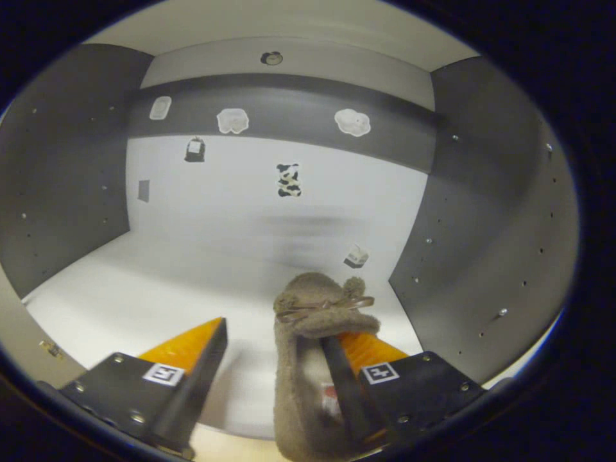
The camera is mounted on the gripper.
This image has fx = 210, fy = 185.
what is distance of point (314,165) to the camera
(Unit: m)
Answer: 0.251 metres
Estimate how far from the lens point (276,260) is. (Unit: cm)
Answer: 30.1 centimetres
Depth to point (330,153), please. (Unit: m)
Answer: 0.245 metres
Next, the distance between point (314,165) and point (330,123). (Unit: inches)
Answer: 2.7 inches
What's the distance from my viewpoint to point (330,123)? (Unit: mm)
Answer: 229 millimetres
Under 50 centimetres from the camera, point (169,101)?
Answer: yes
